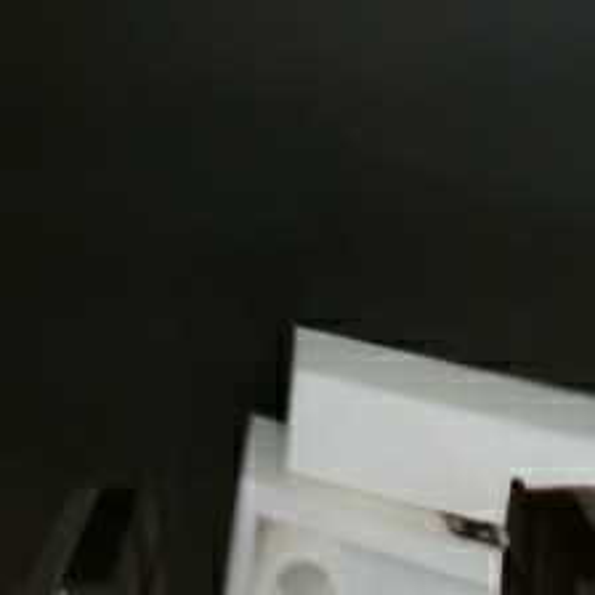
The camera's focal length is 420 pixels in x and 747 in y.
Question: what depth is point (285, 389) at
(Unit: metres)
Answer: around 0.162 metres

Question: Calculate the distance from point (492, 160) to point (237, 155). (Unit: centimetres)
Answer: around 9.2 centimetres

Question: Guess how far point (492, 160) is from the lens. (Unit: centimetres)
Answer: around 15.3 centimetres

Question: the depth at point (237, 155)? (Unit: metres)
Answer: around 0.151 metres

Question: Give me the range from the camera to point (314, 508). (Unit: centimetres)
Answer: around 13.3 centimetres

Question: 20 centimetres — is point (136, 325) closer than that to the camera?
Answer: yes

